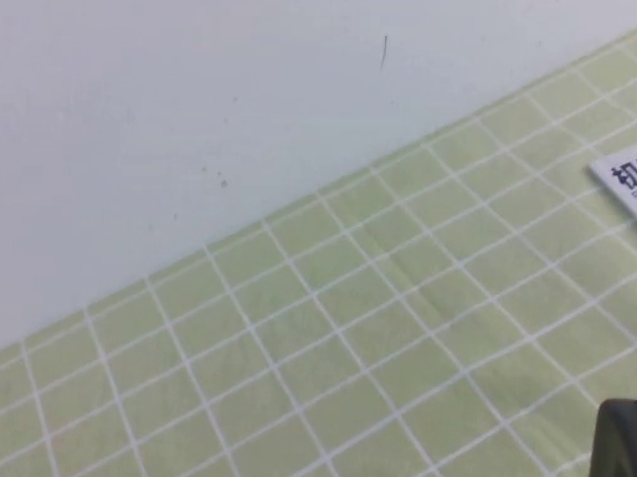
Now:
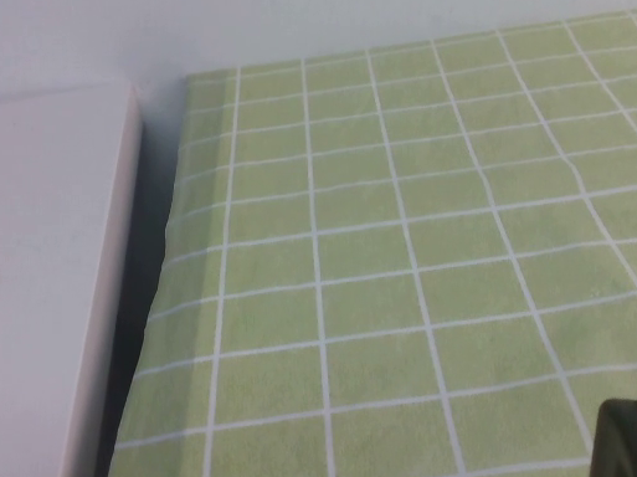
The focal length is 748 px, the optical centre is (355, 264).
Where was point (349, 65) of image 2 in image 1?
[73, 335]
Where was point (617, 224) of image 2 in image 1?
out of view
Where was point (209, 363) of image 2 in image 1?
out of view
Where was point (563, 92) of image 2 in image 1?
[281, 320]
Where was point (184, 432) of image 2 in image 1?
out of view
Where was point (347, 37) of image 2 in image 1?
[61, 306]
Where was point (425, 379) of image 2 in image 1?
out of view
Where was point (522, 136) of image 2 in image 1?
[257, 391]
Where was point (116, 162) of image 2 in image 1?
out of view
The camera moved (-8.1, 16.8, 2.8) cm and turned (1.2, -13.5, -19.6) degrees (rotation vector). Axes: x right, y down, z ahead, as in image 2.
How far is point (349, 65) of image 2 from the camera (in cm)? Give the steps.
Match in image 1: (73, 335)
Lens distortion: small
Corrected for the turn = (73, 335) rotated by (-1.2, 13.5, 19.6) degrees = (248, 282)
Parallax in y = 282 − 65 = 217 px
Pixels from centre = 282 − 264 = 18 px
Depth = (focal length × move down − pixels from centre × move ahead) ÷ parallax = (748 × 16.8 − 18 × 2.8) ÷ 217 = (12566.4 − 50.4) ÷ 217 = 12516 ÷ 217 = 57.7 cm
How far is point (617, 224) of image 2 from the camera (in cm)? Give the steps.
Match in image 1: out of view, so can't triangulate
Depth by eye ≈ 39.5 cm
